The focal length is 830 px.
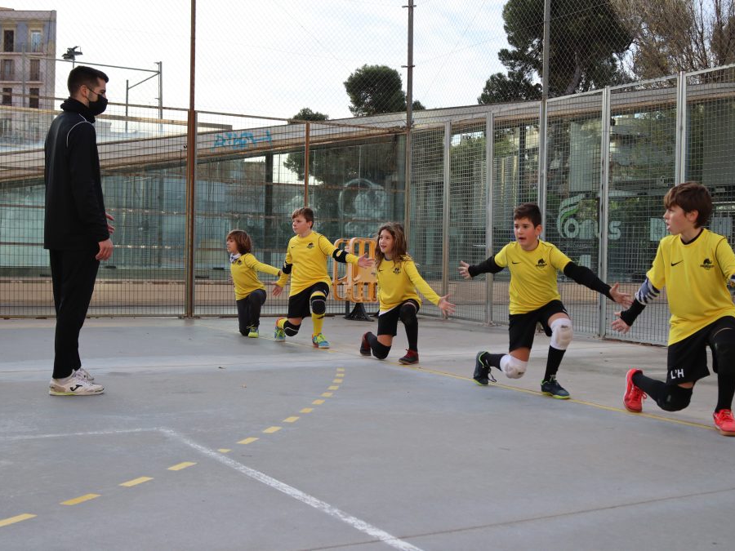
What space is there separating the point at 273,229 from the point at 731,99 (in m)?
7.82

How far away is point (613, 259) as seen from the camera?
1117 cm

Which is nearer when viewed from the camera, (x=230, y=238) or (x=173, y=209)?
(x=230, y=238)

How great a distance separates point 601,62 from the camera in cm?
2240

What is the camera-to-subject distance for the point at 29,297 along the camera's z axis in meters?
13.7

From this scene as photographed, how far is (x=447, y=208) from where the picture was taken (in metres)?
14.5

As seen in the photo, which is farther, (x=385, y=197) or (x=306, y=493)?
(x=385, y=197)

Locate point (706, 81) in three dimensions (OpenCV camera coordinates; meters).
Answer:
(4.46, -2.56, 10.76)

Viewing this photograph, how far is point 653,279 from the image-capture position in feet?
18.8

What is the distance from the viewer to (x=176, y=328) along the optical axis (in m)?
12.1

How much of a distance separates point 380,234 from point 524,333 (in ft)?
8.49

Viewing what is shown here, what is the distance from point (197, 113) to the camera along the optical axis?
1378cm

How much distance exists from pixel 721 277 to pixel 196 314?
33.7ft

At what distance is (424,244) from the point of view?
1516cm

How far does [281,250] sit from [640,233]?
6.41m

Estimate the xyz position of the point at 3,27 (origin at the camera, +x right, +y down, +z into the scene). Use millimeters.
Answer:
(-30742, -20988, 70501)

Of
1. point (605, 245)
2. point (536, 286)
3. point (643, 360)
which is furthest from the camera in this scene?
point (605, 245)

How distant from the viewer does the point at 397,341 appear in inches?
435

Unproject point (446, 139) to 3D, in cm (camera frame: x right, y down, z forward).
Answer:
(139, -240, 1456)

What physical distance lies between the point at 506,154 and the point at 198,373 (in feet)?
23.9

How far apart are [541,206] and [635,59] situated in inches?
509

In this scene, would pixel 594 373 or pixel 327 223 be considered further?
pixel 327 223

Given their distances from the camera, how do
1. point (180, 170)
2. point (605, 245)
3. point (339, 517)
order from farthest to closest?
1. point (180, 170)
2. point (605, 245)
3. point (339, 517)
